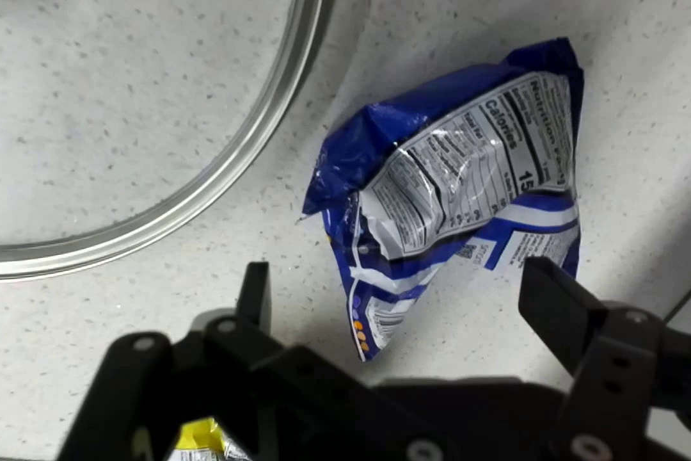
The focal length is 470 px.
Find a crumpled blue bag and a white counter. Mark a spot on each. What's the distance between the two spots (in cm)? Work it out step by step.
Crumpled blue bag: pixel (457, 173), depth ≈ 19.5 cm
White counter: pixel (55, 333), depth ≈ 24.4 cm
Difference in the image plane ≈ 21.0 cm
Depth difference = 24.4 - 19.5 = 4.9 cm
Distance = √(difference in the image plane² + depth difference²) = √(21.0² + 4.9²) = 21.6 cm
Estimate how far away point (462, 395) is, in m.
0.089
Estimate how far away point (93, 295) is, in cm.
23.8
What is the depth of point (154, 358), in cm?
10.0
